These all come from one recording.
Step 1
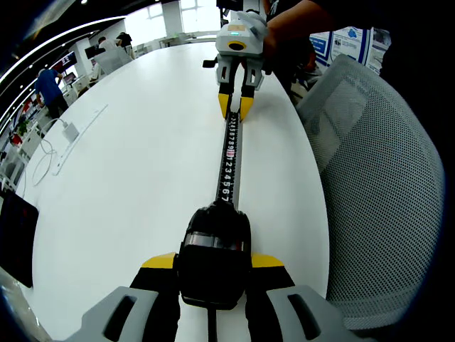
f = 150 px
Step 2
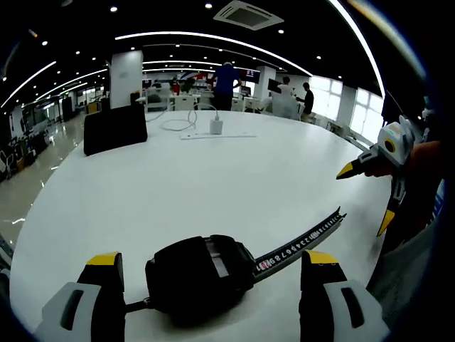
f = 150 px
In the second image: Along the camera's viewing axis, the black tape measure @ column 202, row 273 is 7cm out.
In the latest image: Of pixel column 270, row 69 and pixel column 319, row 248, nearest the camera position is pixel column 319, row 248.
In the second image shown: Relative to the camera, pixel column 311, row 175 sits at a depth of 37cm.
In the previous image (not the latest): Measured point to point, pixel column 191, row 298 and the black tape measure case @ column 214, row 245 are 4cm apart.
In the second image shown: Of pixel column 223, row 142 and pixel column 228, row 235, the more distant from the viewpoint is pixel column 223, row 142.
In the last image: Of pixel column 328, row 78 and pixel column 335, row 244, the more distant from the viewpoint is pixel column 328, row 78.
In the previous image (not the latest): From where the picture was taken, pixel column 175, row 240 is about 16cm away.
